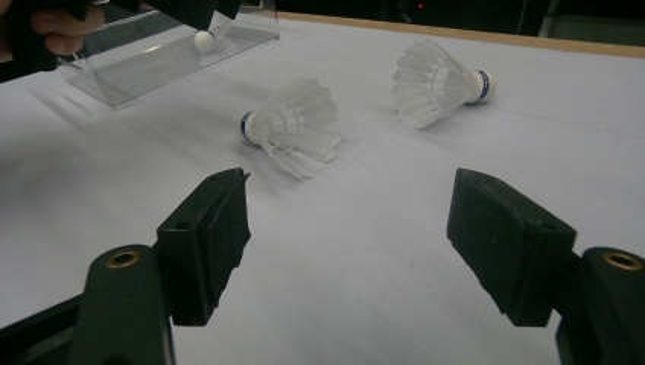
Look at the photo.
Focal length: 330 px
The range from the camera to the surface at column 155, row 98 is 35.6 centimetres.
The range from the camera to the surface at column 168, row 233 is 7.2 centimetres.
The range from the camera to the surface at column 286, row 222 is 19.5 centimetres.
The range from the camera to the surface at column 437, row 111 is 24.9 centimetres.
